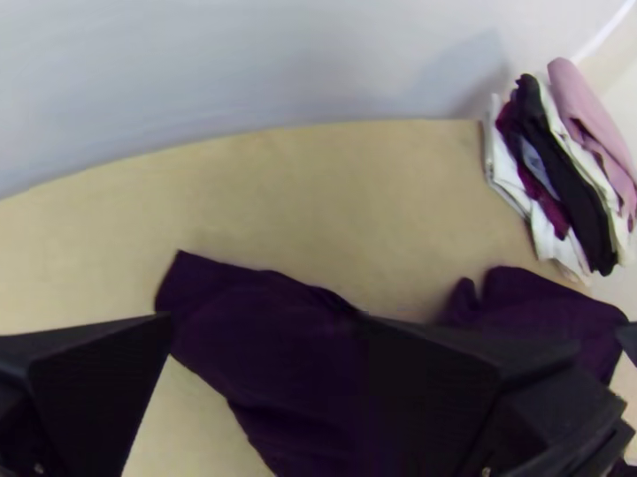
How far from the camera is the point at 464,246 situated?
1.050ft

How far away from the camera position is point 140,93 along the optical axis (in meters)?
0.241

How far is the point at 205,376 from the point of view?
18.0 cm

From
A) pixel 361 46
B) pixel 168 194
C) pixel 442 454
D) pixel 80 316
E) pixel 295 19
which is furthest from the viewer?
pixel 361 46

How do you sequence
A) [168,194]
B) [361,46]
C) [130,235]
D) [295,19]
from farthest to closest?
[361,46] > [295,19] > [168,194] > [130,235]

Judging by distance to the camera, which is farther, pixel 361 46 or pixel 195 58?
pixel 361 46

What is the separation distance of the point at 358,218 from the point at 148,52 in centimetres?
24.9

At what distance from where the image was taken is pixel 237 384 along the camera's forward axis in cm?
18.1

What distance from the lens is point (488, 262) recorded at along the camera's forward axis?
0.329m

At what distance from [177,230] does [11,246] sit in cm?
15.5

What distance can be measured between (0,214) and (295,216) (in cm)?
27.3

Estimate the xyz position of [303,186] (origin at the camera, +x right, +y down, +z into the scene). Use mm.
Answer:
(-12, -46, 269)

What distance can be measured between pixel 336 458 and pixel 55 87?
39.0 cm

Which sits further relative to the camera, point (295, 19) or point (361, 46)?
point (361, 46)

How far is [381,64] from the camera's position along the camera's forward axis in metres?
0.361

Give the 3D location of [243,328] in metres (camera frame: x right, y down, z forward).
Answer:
(-0.048, 0.060, 0.192)

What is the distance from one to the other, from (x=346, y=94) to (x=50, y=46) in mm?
362

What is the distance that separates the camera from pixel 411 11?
0.934 feet

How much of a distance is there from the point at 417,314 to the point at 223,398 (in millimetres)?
182

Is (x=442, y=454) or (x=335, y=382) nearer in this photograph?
(x=442, y=454)

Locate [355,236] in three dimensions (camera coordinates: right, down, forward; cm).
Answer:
(3.3, -0.2, 27.0)

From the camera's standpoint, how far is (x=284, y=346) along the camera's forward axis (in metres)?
0.199

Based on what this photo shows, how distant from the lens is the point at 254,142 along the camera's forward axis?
0.268 metres
